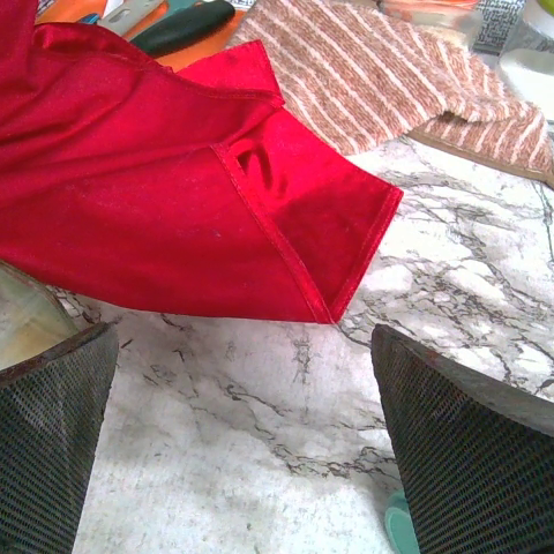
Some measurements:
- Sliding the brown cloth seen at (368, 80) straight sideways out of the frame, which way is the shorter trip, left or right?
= right
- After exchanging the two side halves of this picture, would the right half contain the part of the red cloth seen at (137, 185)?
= yes
